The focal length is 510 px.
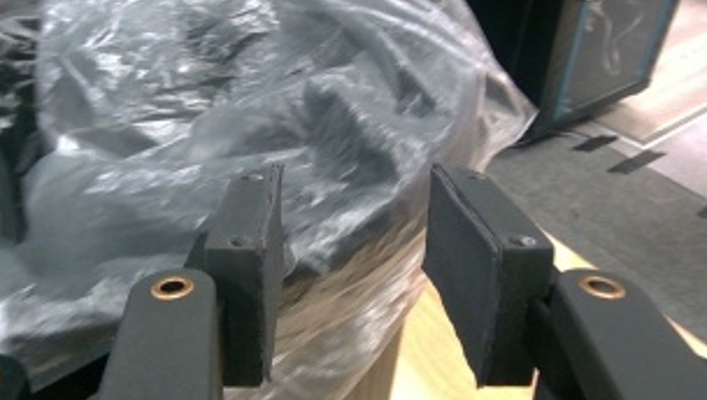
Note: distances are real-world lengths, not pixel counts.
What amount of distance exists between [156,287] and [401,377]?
349 millimetres

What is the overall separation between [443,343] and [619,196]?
1356mm

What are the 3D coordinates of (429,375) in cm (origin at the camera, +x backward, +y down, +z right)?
(-38.9, 13.0, 5.5)

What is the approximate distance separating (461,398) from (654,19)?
1831 millimetres

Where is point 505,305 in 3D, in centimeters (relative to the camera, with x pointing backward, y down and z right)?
(-7.7, 1.5, 2.2)

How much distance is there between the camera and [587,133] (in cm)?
180.3

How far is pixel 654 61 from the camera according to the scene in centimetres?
188.2

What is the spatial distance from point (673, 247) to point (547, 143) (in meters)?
0.522

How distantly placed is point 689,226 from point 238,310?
5.466ft

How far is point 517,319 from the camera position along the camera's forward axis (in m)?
0.078

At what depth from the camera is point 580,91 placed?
1709 millimetres

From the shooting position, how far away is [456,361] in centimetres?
39.8

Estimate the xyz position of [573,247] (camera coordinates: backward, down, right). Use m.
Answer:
(-1.398, 0.125, 0.581)

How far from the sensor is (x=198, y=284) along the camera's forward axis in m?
0.067

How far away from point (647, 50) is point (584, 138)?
15.87 inches

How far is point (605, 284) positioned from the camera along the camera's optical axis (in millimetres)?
72

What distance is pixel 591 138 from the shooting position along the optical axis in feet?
5.862

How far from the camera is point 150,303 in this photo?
6.3 cm
